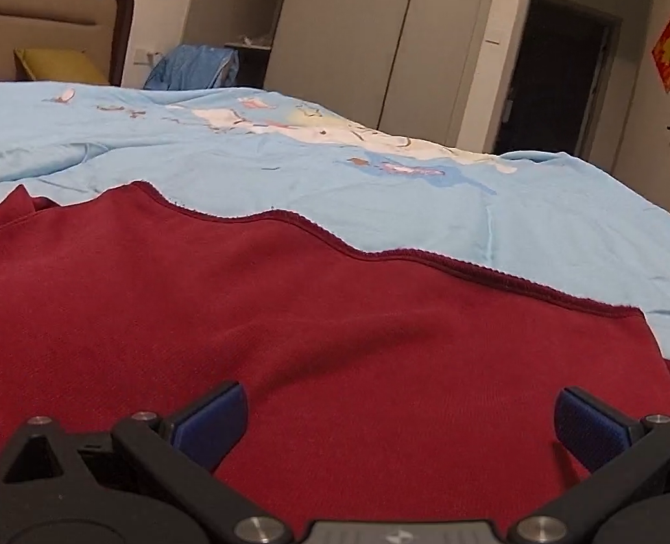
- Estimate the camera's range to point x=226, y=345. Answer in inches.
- About 7 inches from the camera.
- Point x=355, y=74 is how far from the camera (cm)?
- It's about 280 centimetres away.
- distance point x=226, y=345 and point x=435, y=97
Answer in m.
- Best guess: 2.83 metres.
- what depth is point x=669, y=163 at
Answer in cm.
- Around 185 centimetres.
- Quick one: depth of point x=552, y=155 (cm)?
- Approximately 144 centimetres.
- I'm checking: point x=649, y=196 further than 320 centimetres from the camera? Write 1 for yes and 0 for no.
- 0
